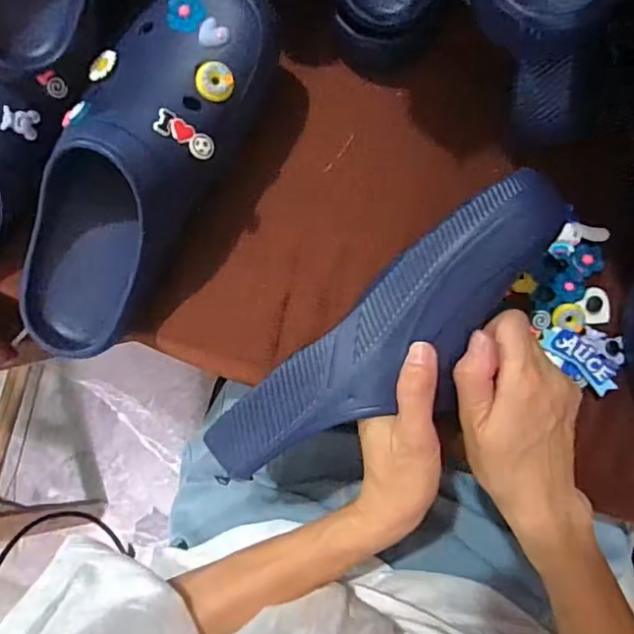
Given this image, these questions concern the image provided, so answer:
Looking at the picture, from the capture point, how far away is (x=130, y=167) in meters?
0.334

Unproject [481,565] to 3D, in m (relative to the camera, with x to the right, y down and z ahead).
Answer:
(0.137, 0.207, 0.467)

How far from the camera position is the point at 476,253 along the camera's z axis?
0.325 metres

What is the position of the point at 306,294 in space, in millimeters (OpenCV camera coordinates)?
(-9, -19, 461)

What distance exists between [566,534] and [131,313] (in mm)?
323

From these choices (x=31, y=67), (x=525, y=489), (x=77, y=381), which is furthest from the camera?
(x=77, y=381)

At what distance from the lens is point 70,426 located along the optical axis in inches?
45.15

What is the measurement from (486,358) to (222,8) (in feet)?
0.913

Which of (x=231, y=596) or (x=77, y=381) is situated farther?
(x=77, y=381)

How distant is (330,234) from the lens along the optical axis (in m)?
0.454

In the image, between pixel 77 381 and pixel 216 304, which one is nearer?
pixel 216 304

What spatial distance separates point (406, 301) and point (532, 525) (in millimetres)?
151

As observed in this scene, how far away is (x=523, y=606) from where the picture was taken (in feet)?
1.488

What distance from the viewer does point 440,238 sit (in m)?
0.325

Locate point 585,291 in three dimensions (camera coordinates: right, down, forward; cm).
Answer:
(20.6, -2.0, 42.2)

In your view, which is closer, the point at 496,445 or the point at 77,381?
the point at 496,445

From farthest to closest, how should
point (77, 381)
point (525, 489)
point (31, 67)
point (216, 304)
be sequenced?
point (77, 381), point (216, 304), point (31, 67), point (525, 489)

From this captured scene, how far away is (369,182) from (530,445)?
0.776 ft

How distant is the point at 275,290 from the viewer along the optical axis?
45.9cm

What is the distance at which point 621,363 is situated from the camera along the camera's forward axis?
0.419 metres

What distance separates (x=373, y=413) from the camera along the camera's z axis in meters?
0.333

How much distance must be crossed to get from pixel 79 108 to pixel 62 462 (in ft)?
3.153

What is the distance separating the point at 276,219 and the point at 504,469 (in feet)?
0.831
